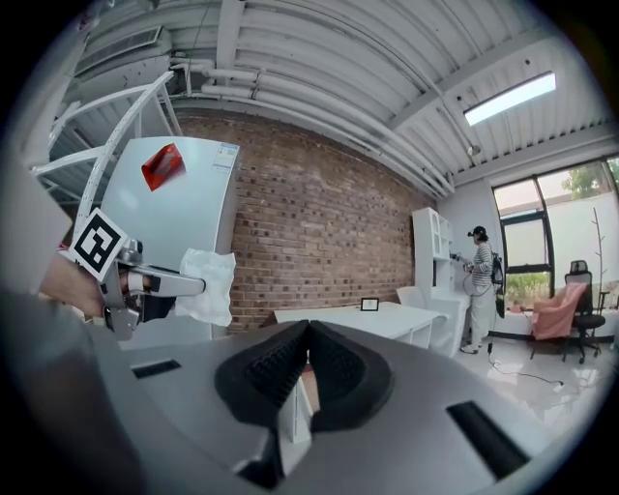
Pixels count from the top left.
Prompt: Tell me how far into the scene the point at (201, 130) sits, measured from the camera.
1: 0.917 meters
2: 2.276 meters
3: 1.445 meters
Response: 1: 0.917 meters

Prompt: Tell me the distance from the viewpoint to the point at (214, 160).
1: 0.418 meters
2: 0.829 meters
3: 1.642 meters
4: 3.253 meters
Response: 1: 0.418 meters

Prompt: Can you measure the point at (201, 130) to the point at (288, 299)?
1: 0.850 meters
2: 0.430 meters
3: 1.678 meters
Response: 3: 1.678 meters

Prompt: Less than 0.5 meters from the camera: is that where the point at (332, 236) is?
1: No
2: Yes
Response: 1: No

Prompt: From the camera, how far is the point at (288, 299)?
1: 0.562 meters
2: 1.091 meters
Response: 2: 1.091 meters

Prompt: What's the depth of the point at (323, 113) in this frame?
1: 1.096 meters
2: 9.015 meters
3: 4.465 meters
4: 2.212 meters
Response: 1: 1.096 meters

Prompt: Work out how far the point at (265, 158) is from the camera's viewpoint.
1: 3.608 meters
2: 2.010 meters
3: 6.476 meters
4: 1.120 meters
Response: 4: 1.120 meters

